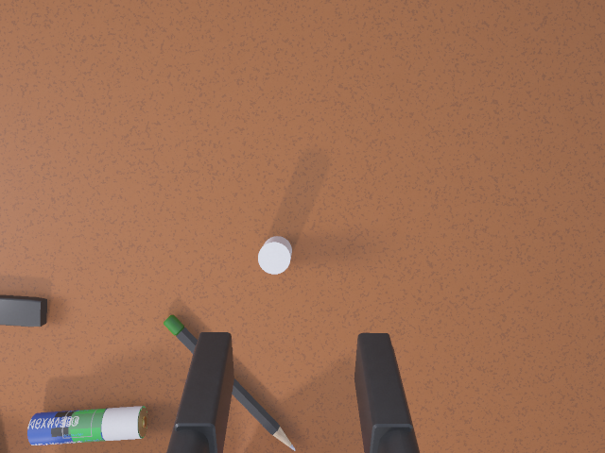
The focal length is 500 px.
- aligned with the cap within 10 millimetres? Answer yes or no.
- no
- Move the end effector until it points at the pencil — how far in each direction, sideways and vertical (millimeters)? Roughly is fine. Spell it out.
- thirty-five millimetres to the left, one hundred nineteen millimetres down
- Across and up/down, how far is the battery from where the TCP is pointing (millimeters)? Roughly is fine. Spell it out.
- one hundred twenty-one millimetres to the left, one hundred thirty-one millimetres down
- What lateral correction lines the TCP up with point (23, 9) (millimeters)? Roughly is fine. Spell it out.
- one hundred fifty-six millimetres to the left
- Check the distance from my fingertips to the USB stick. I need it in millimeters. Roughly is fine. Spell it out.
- two hundred fifteen millimetres
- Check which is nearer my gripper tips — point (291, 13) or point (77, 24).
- point (291, 13)
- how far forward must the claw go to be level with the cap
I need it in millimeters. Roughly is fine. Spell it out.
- one hundred thirteen millimetres
